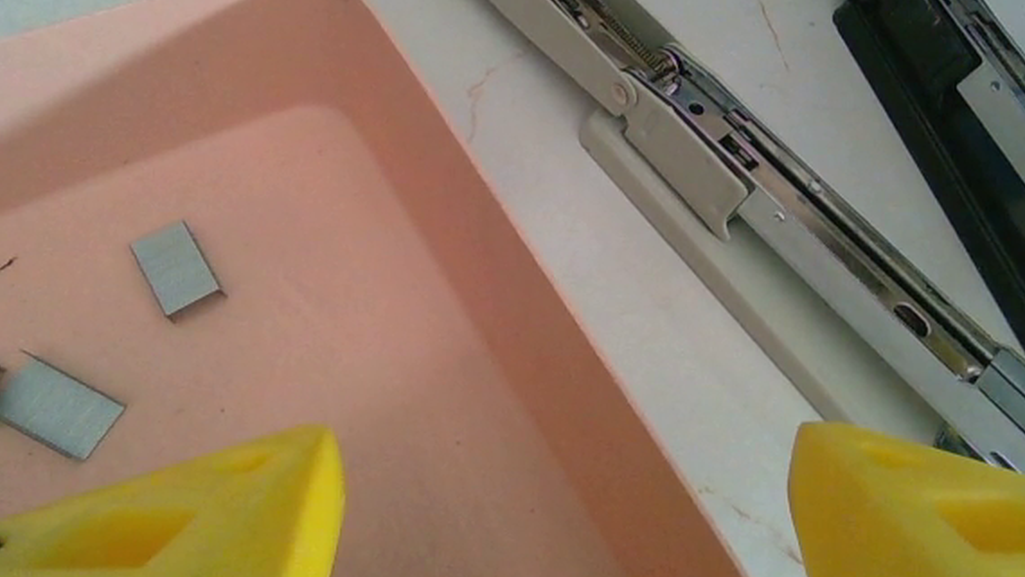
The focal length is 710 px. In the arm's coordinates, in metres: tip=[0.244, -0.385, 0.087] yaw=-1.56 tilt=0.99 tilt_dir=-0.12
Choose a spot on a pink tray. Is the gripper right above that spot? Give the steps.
Pink tray: at (410, 126)
Spot straight below the gripper: (502, 516)
Gap right in the picture ≈ -0.027 m
Gap up in the picture ≈ 0.077 m
Picture right, in the arm's axes = (cos(yaw), sin(yaw)) = (cos(-1.56), sin(-1.56)) = (0.011, -1.000)
Picture up, in the arm's axes = (-sin(yaw), cos(yaw)) = (1.000, 0.011)
Move = gap right · picture right + gap up · picture up = -0.027 · (0.011, -1.000) + 0.077 · (1.000, 0.011) = (0.077, 0.028) m
New position = tip + move = (0.244, -0.385) + (0.077, 0.028) = (0.321, -0.357) m
Distance to move = √(0.077² + 0.028²) = 0.082 m
Lined up (within 0.02 m)? 0.082 ≥ 0.02, so no
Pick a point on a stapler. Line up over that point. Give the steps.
Stapler: at (698, 144)
Spot straight below the gripper: (502, 516)
Gap right in the picture ≈ 0.042 m
Gap up in the picture ≈ 0.082 m
Picture right, in the arm's axes = (cos(yaw), sin(yaw)) = (cos(-1.56), sin(-1.56)) = (0.011, -1.000)
Picture up, in the arm's axes = (-sin(yaw), cos(yaw)) = (1.000, 0.011)
Move = gap right · picture right + gap up · picture up = 0.042 · (0.011, -1.000) + 0.082 · (1.000, 0.011) = (0.082, -0.041) m
New position = tip + move = (0.244, -0.385) + (0.082, -0.041) = (0.326, -0.426) m
Distance to move = √(0.082² + (-0.041)²) = 0.092 m
Lined up already (within 0.02 m)? 0.092 ≥ 0.02, so no
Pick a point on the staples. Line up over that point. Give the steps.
Staples: at (173, 266)
Spot straight below the gripper: (502, 516)
Gap right in the picture ≈ -0.076 m
Gap up in the picture ≈ 0.049 m
Picture right, in the arm's axes = (cos(yaw), sin(yaw)) = (cos(-1.56), sin(-1.56)) = (0.011, -1.000)
Picture up, in the arm's axes = (-sin(yaw), cos(yaw)) = (1.000, 0.011)
Move = gap right · picture right + gap up · picture up = -0.076 · (0.011, -1.000) + 0.049 · (1.000, 0.011) = (0.048, 0.077) m
New position = tip + move = (0.244, -0.385) + (0.048, 0.077) = (0.292, -0.308) m
Distance to move = √(0.048² + 0.077²) = 0.091 m
Lined up already (within 0.02 m)? 0.091 ≥ 0.02, so no
